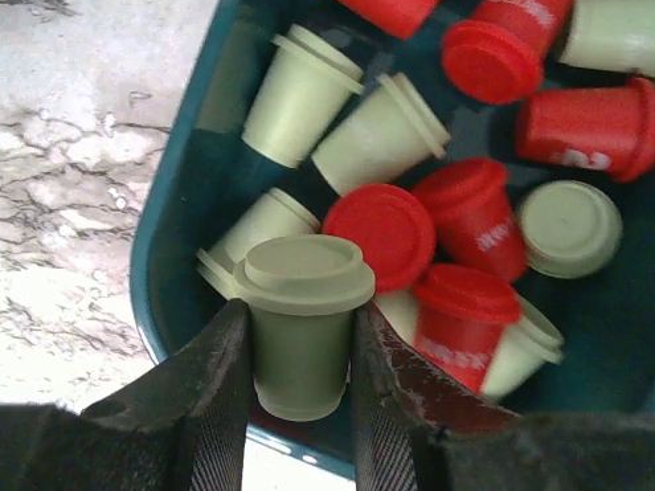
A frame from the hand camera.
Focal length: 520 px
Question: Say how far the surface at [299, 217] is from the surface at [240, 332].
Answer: It's about 82 mm.

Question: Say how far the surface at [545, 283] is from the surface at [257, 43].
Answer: It's about 145 mm.

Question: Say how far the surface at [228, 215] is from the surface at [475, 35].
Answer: It's about 111 mm.

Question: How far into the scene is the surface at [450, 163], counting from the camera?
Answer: Roughly 209 mm from the viewpoint.

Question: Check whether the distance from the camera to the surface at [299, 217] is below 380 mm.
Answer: Yes.

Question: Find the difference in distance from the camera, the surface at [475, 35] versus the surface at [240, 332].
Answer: Looks like 63 mm.

